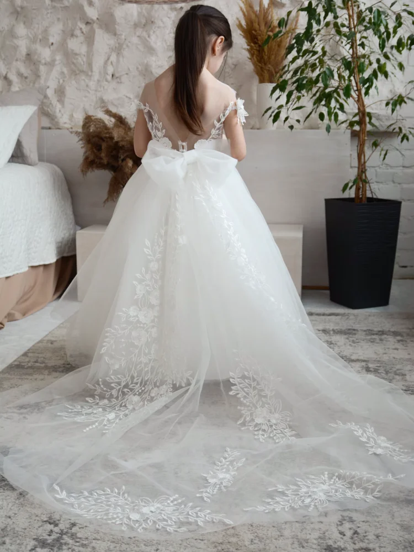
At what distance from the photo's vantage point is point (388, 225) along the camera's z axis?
293 centimetres

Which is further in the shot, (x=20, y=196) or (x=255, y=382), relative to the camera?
(x=20, y=196)

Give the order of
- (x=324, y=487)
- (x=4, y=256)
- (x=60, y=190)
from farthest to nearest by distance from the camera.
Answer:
(x=60, y=190) → (x=4, y=256) → (x=324, y=487)

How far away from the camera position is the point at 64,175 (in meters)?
3.53

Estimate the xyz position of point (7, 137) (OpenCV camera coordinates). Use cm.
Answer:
(-99, -69, 285)

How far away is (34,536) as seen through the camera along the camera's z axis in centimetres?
117

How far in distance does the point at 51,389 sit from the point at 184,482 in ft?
2.28

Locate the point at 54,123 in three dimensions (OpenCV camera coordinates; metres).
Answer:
(-0.93, -0.93, 3.52)

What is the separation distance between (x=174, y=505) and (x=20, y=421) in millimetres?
643

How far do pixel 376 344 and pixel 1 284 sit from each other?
166cm

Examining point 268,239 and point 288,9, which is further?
point 288,9

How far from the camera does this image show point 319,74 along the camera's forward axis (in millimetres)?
2730

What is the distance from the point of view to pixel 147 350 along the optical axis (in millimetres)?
1829

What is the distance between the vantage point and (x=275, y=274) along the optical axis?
1977mm

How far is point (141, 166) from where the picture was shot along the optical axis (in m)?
2.08

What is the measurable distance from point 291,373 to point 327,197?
182cm

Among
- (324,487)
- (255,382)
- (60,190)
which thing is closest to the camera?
(324,487)

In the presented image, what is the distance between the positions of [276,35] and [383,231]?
43.4 inches

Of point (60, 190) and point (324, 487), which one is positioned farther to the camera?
point (60, 190)

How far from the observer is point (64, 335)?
2.53 metres

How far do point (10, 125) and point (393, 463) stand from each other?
2.40 m

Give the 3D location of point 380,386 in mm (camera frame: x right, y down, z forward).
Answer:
(556, 354, 1842)

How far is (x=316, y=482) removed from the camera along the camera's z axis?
53.2 inches
